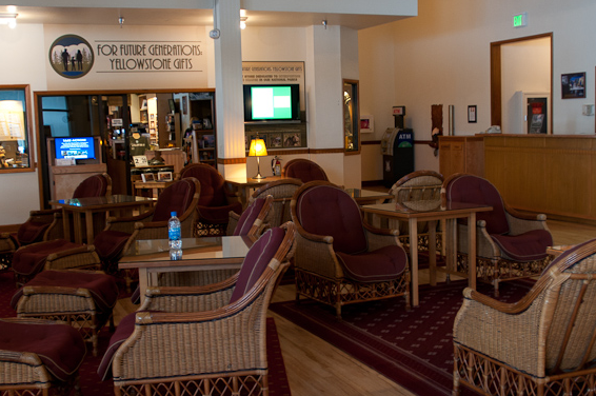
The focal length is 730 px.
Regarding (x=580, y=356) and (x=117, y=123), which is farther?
(x=117, y=123)

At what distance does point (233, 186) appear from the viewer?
359 inches

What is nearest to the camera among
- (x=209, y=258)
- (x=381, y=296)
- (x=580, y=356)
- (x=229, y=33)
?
(x=580, y=356)

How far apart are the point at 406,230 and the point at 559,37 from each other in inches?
227

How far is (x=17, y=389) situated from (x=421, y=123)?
469 inches

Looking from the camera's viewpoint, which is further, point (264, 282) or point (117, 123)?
point (117, 123)

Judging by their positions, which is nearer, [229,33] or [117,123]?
[229,33]

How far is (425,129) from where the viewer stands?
14.5 metres

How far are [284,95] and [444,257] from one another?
17.0 feet

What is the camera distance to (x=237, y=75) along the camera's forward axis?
31.0 feet

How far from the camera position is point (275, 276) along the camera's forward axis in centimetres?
357

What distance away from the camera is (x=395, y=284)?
5813mm

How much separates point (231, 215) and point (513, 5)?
683 centimetres

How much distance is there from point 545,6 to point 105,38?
6746mm

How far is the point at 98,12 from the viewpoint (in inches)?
371

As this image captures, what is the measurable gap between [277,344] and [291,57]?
23.2ft

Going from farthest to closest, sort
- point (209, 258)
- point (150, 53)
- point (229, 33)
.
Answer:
point (150, 53)
point (229, 33)
point (209, 258)

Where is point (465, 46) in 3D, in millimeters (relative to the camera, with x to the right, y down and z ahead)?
(3004, -2700, 13082)

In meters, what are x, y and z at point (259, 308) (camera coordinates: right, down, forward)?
(-0.19, 0.54, 3.61)

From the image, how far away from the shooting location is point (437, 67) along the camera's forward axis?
45.7ft

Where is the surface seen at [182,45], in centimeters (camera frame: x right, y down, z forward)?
(-176, -232, 1131)

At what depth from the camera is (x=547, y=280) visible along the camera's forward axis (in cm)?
321

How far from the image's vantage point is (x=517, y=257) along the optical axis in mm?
6010
